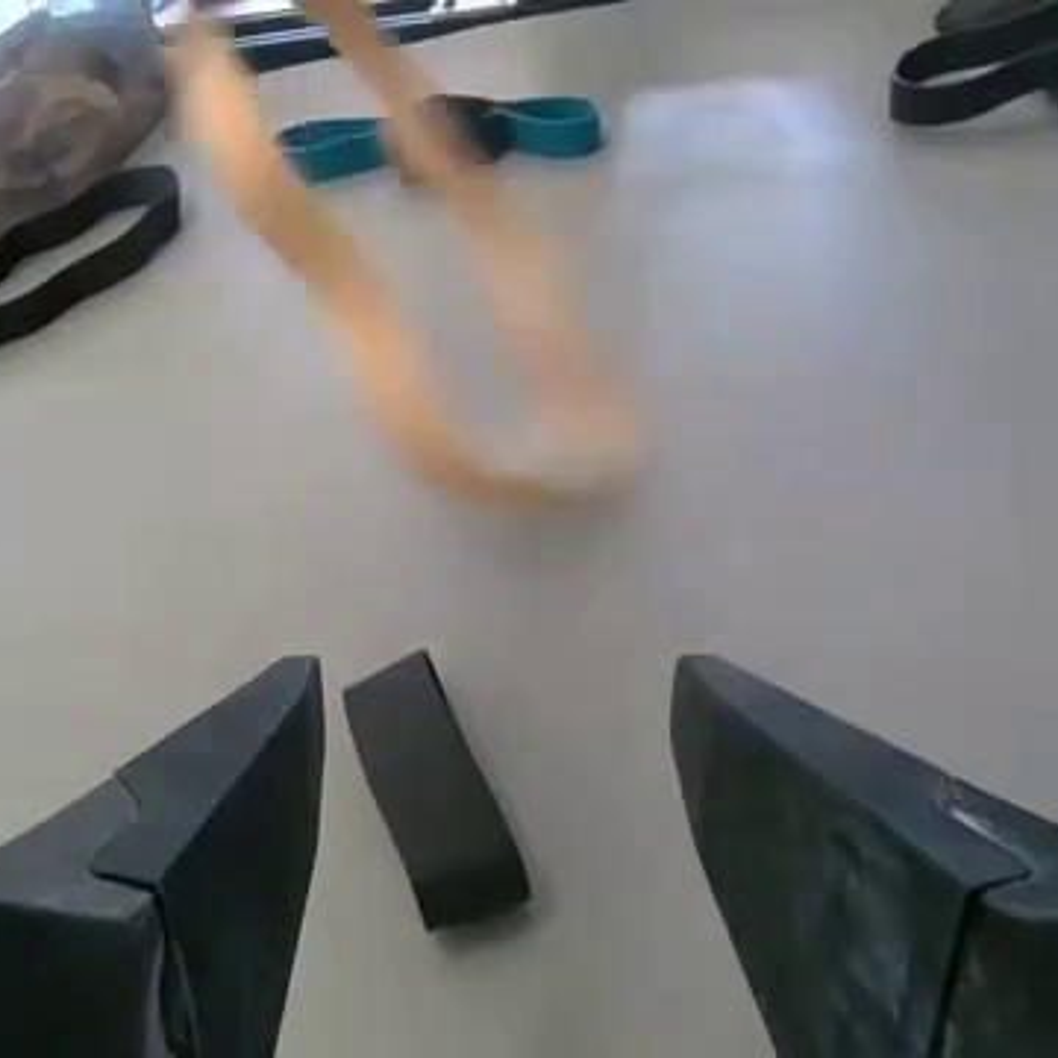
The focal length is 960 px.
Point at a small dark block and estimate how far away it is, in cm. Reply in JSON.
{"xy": [442, 812], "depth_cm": 16.8}
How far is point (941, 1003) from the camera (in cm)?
6.0
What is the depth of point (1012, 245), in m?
0.292
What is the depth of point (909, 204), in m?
0.321
